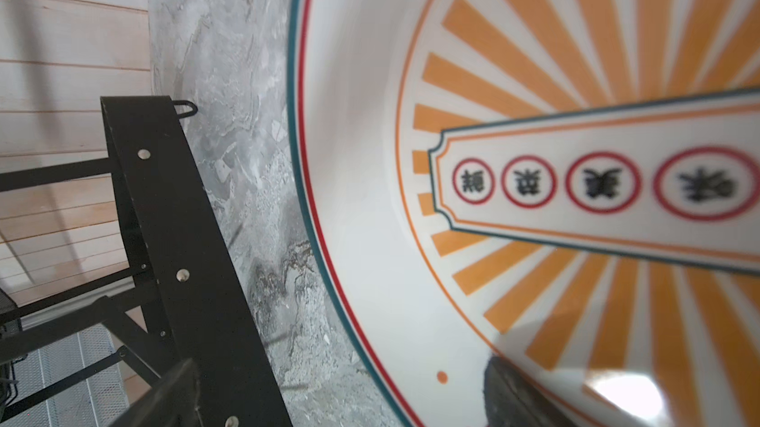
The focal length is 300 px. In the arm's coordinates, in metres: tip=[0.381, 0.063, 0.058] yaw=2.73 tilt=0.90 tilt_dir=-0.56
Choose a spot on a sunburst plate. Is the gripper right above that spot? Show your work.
Sunburst plate: pixel (538, 78)
Spot straight below the gripper: (416, 317)
Error right in the image ≈ 0.026 m
Error up in the image ≈ 0.081 m
Image right, in the arm's axes = (cos(yaw), sin(yaw)) = (cos(2.73), sin(2.73)) = (-0.916, 0.400)
Image up, in the arm's axes = (-sin(yaw), cos(yaw)) = (-0.400, -0.916)
Move = error right × image right + error up × image up = 0.026 × (-0.916, 0.400) + 0.081 × (-0.400, -0.916) = (-0.056, -0.064) m
Target = tip + move = (0.381, 0.063) + (-0.056, -0.064) = (0.325, -0.001) m
Length of the move = √((-0.056)² + (-0.064)²) = 0.085 m
Lined up (within 0.02 m)? 0.085 ≥ 0.02, so no
